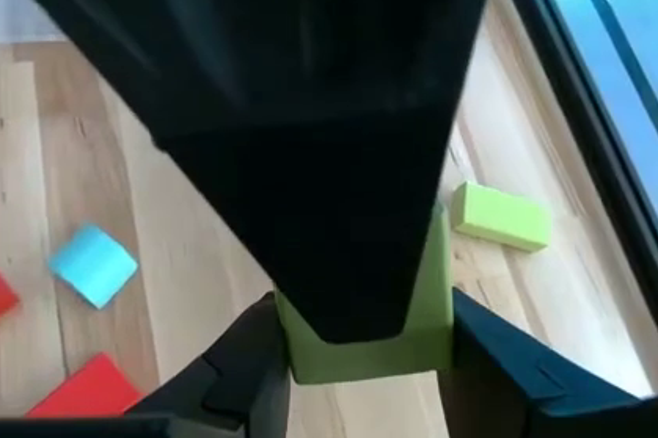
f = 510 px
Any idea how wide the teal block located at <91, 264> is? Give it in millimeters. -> 34 millimeters
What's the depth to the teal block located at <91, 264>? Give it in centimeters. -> 25.2 centimeters
